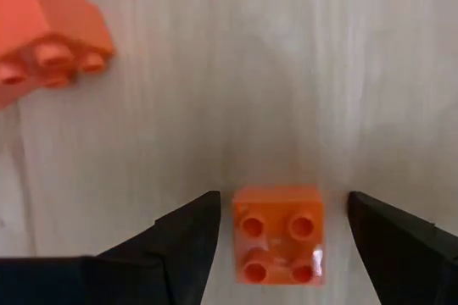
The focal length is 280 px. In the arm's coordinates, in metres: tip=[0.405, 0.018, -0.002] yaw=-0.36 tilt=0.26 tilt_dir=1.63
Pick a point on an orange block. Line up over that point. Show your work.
Orange block: pixel (276, 212)
Spot straight below the gripper: (288, 199)
Offset right in the picture ≈ -0.004 m
Offset up in the picture ≈ 0.003 m
Picture right, in the arm's axes = (cos(yaw), sin(yaw)) = (cos(-0.36), sin(-0.36)) = (0.936, -0.352)
Picture up, in the arm's axes = (-sin(yaw), cos(yaw)) = (0.352, 0.936)
Move = offset right × picture right + offset up × picture up = -0.004 × (0.936, -0.352) + 0.003 × (0.352, 0.936) = (-0.003, 0.004) m
Target = tip + move = (0.405, 0.018) + (-0.003, 0.004) = (0.402, 0.022) m
Distance to move = √((-0.003)² + 0.004²) = 0.005 m
Lined up already (within 0.02 m)? 0.005 < 0.02, so yes
